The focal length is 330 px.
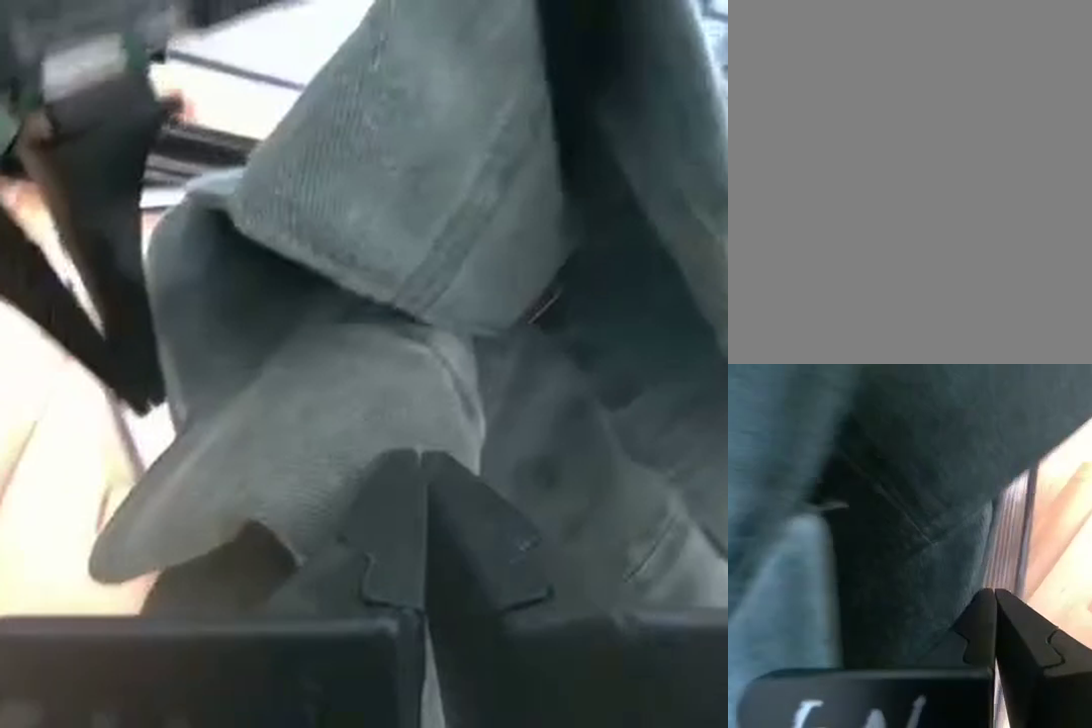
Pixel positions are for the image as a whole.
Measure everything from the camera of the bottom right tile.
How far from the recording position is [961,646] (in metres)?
0.066

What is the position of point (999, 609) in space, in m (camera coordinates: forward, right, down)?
(0.085, 0.024, 0.017)

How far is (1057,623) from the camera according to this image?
19.1 cm

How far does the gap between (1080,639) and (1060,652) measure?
0.148m

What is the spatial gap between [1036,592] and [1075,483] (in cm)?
7.7

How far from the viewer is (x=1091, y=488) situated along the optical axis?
0.651 ft

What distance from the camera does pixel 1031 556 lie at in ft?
0.675

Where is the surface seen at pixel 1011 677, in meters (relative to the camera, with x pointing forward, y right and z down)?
(0.076, 0.025, 0.032)

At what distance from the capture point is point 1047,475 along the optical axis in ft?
0.699

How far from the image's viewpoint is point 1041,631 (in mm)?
69

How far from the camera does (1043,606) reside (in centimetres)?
19.6

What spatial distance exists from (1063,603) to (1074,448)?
0.347 feet

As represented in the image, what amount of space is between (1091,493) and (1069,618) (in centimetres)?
8.3

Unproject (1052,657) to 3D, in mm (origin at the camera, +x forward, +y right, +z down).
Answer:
(58, 27, 21)

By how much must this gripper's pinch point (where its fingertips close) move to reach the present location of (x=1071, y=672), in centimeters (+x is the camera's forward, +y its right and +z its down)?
(-5.4, -0.1, 0.2)

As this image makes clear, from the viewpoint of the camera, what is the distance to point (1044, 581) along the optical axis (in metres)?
0.199

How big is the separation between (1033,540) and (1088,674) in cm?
18.1

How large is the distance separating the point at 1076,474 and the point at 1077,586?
7.6cm

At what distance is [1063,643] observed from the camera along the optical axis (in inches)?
2.48
